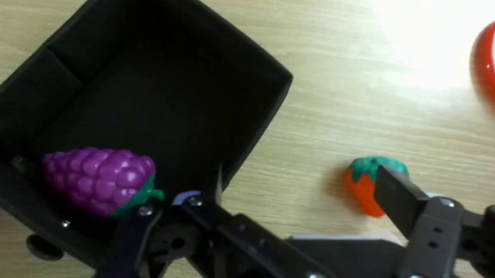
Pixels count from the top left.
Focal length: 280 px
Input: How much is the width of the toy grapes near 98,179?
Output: 4 centimeters
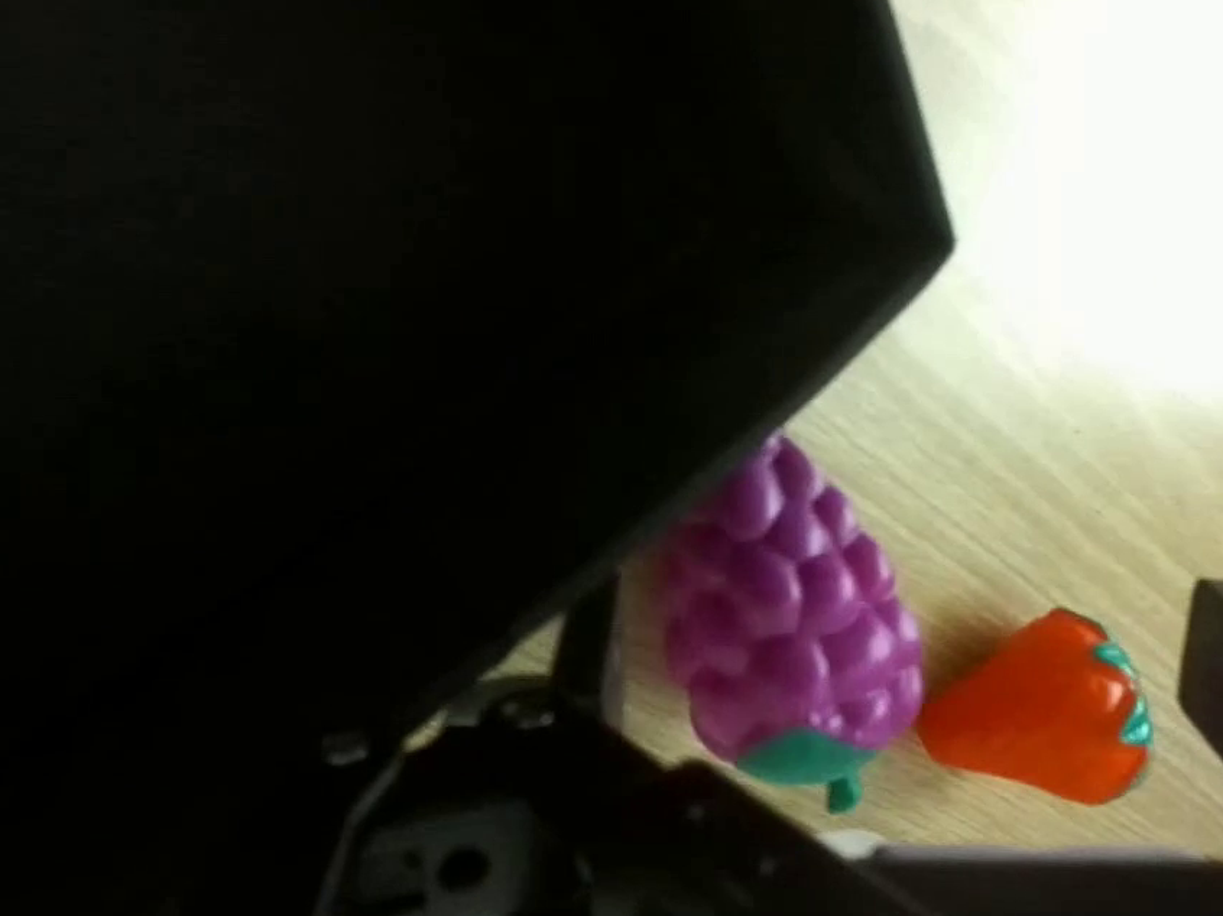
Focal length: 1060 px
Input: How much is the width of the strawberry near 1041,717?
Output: 4 centimeters
